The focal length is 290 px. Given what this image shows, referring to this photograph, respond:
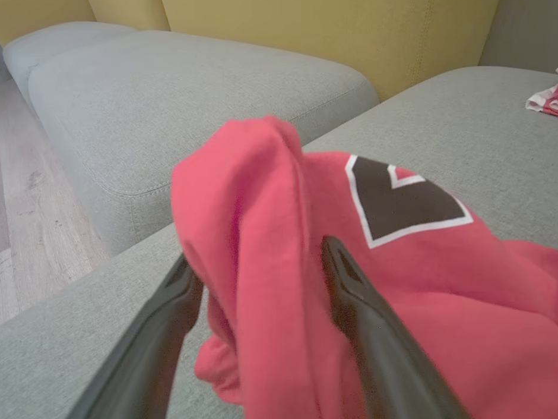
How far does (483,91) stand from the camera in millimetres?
394

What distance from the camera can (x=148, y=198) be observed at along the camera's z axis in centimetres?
36.7

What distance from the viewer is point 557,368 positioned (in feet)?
0.298

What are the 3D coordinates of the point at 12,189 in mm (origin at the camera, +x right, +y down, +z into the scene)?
(-1017, -77, 1025)

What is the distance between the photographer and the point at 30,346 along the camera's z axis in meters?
0.176

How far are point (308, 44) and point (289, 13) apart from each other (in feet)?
0.298

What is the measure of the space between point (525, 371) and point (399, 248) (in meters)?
0.054

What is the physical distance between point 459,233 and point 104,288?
0.231 m

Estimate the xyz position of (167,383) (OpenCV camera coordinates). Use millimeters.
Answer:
(-26, 41, 64)

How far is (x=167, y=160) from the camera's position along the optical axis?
1.284 ft

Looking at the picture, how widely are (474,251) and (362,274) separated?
5.2 centimetres

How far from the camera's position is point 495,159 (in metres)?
0.261

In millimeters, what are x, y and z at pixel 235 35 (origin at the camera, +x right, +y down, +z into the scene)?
(-137, -544, 916)

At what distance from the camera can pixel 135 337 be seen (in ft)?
0.209

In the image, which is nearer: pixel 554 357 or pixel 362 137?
pixel 554 357

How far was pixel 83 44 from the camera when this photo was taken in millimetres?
1059

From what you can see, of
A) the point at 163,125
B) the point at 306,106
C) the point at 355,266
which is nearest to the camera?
the point at 355,266

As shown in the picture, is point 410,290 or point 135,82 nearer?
point 410,290

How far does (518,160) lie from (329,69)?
0.407 m

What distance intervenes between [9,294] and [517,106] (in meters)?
1.064

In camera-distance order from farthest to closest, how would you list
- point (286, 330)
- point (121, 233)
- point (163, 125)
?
1. point (163, 125)
2. point (121, 233)
3. point (286, 330)

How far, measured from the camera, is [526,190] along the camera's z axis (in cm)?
22.8

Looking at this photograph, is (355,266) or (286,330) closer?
(286,330)
